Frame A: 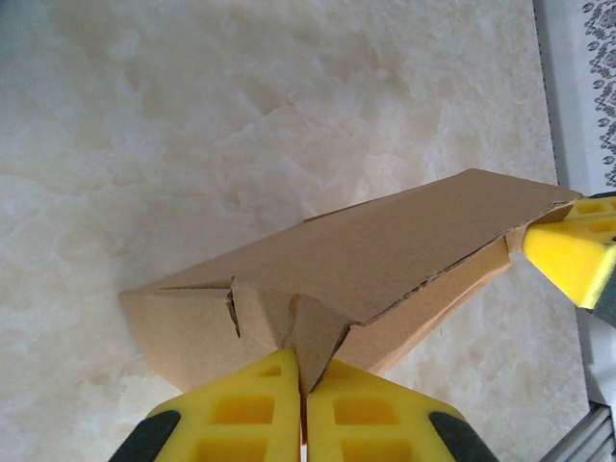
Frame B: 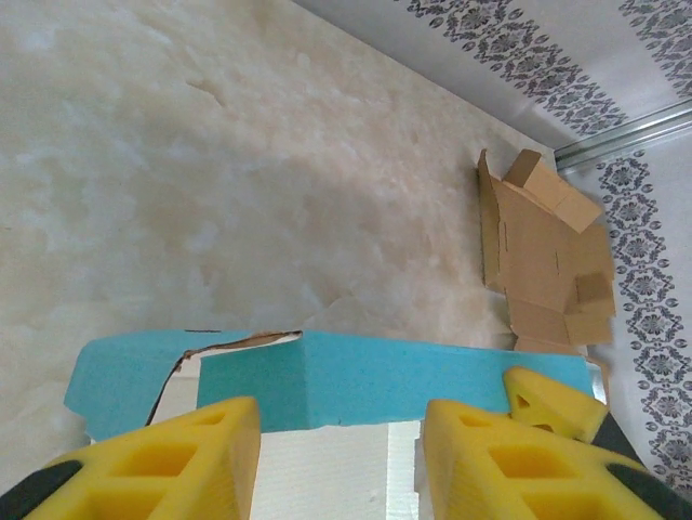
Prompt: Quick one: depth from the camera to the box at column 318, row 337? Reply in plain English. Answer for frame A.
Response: Looks like 8.3 cm.

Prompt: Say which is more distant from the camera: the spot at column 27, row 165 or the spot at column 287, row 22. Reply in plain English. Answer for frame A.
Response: It would be the spot at column 287, row 22.

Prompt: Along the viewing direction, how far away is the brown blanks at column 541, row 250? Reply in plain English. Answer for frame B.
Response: 58.8 cm, roughly.

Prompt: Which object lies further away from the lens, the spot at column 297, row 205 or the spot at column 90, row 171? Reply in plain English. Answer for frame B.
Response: I'd go with the spot at column 297, row 205.

